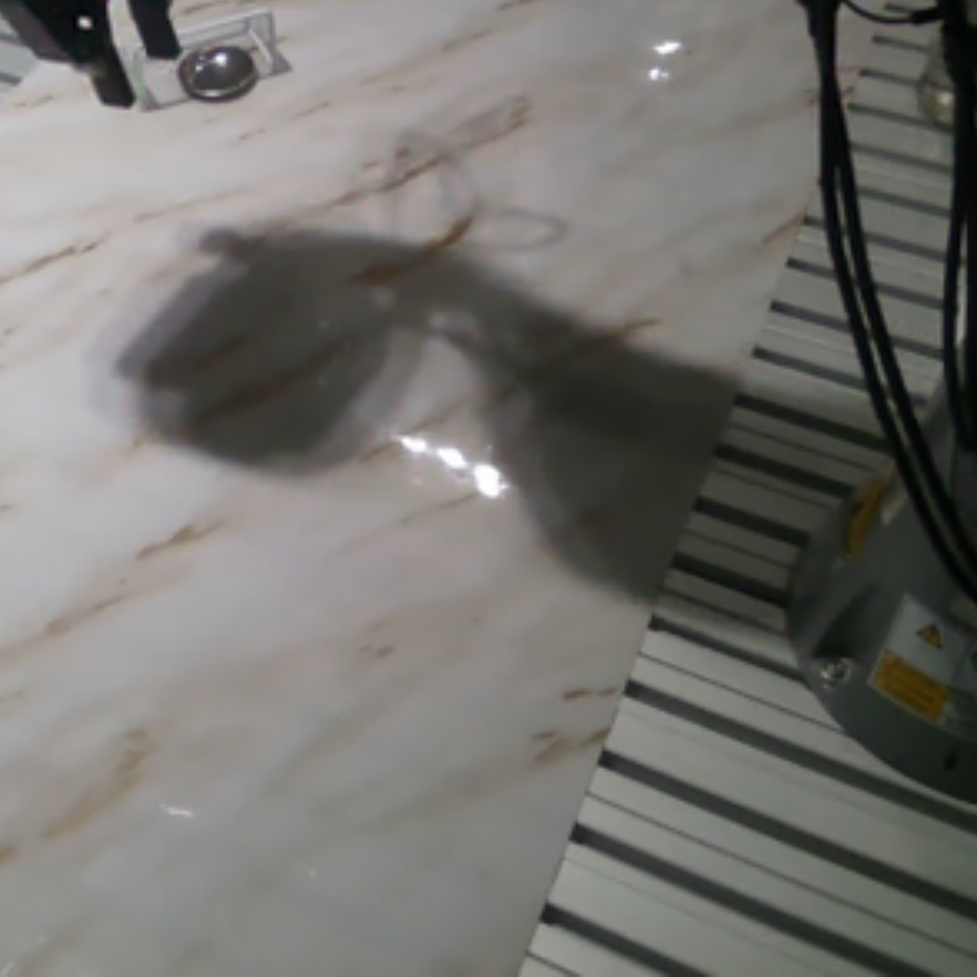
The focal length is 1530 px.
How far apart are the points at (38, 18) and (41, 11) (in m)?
0.004
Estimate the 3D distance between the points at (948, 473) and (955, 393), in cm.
3.7
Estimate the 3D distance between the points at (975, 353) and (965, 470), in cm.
5.4
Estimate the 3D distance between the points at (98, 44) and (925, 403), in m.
0.45
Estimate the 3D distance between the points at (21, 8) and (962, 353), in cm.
47.6
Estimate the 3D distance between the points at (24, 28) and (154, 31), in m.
0.10
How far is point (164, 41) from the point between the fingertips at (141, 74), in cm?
2.4
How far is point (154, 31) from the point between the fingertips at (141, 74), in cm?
2.6
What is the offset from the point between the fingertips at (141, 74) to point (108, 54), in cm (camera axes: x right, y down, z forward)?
-1.2, -0.2, -4.3
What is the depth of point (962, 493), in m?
0.69
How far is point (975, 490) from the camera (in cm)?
68.1
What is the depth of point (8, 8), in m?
0.76
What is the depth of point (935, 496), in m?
0.70
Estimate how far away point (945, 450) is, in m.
0.69
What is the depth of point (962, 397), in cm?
69.3
